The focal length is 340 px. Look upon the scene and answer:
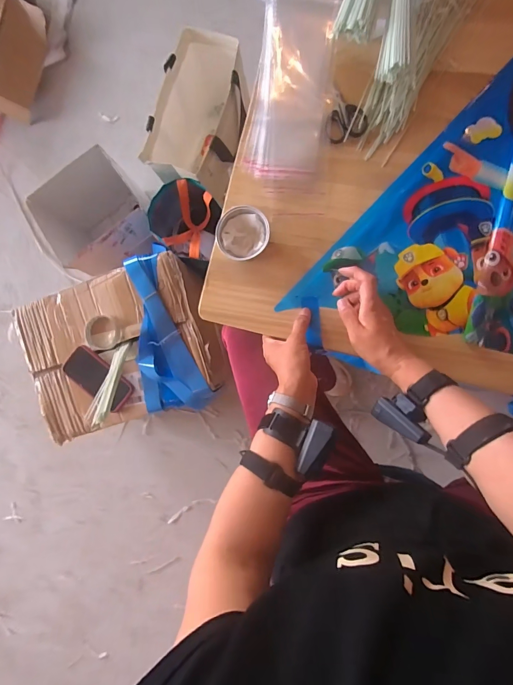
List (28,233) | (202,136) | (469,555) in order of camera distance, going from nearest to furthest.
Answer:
(469,555), (202,136), (28,233)

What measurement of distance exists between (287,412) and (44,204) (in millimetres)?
949

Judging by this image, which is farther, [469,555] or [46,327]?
[46,327]

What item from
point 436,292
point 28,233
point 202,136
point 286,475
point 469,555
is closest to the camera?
point 469,555

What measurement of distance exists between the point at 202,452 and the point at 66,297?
2.061 ft

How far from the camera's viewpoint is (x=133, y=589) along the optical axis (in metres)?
1.160

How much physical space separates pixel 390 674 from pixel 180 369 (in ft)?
2.171

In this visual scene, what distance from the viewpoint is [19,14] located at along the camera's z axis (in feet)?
3.442

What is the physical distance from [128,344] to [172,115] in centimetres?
63.2

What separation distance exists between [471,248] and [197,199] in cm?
73.6

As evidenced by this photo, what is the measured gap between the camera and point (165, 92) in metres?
0.867

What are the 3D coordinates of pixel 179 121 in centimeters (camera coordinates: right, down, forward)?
(-21.6, -61.4, 94.4)

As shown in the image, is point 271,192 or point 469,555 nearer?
point 469,555

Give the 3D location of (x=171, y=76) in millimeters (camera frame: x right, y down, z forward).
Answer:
(-214, -668, 853)

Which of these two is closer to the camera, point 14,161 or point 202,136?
point 202,136

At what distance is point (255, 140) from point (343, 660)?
0.636 m

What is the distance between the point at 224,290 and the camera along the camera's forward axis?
567mm

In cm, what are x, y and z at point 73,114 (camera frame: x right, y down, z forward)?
(-64.0, -79.5, 118.4)

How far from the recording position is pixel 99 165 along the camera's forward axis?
105.7 centimetres

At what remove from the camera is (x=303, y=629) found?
0.774 feet

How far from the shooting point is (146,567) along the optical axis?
115.4 cm

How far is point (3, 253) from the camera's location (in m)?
1.224

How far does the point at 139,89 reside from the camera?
3.791ft
